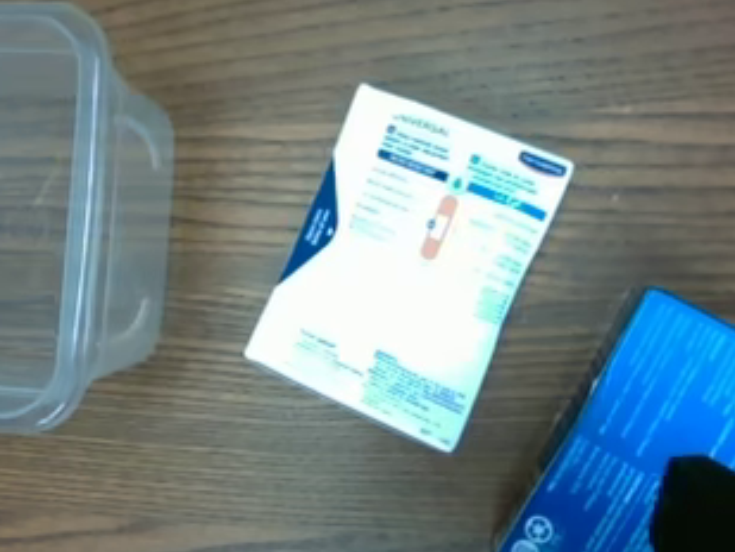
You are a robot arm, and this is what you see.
The distance from the camera to the surface at <369, 517> is 12 inches.
The distance from the surface at <595, 179> to the surface at <469, 486> is 5 inches.
In camera coordinates, the surface at <372, 20> has a depth of 12 inches.
The distance between the lens and the surface at <702, 389> is 11 inches.
By my estimate, the surface at <595, 179> is 12 inches from the camera.
The surface at <357, 44> sits 12 inches from the camera.
The vector from the surface at <369, 517> to the surface at <593, 208> has a length of 6 inches.
